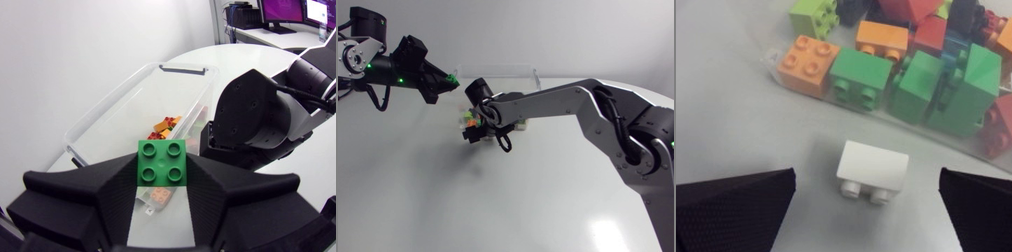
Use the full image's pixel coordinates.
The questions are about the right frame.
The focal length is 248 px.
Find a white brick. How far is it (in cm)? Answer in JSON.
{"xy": [872, 167], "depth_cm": 11.4}
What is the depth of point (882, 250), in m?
0.124
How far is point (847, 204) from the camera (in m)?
0.135
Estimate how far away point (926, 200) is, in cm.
13.9
